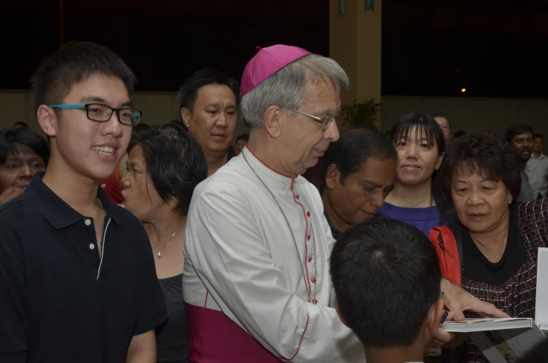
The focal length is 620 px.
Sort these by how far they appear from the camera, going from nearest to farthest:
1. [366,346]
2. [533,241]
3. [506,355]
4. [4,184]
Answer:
1. [366,346]
2. [506,355]
3. [533,241]
4. [4,184]

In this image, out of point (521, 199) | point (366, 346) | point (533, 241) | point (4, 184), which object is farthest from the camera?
point (521, 199)

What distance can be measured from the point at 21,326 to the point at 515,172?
189cm

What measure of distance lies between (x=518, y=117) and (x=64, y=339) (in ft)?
46.3

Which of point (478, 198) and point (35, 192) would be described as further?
point (478, 198)

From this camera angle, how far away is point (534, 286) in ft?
7.21

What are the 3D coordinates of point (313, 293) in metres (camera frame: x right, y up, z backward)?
(0.13, -0.36, -1.95)

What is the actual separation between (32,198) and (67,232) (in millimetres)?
118

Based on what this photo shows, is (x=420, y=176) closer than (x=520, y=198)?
Yes

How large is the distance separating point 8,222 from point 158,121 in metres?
9.97

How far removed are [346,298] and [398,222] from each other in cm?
24

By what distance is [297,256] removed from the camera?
6.23 ft

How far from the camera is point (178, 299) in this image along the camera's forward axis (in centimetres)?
223

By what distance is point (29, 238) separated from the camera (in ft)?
4.79

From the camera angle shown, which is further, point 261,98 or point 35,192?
point 261,98

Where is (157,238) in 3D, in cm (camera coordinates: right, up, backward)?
(-47, -23, -248)

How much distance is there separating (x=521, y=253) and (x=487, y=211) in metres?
0.20

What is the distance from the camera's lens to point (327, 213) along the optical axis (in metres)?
2.64

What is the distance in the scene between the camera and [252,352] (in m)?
1.83

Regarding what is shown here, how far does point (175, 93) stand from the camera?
454 inches

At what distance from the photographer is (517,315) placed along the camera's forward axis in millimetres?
2214

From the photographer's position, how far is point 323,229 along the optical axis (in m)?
2.11

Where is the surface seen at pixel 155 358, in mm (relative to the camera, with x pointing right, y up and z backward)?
(-350, -523, -1821)
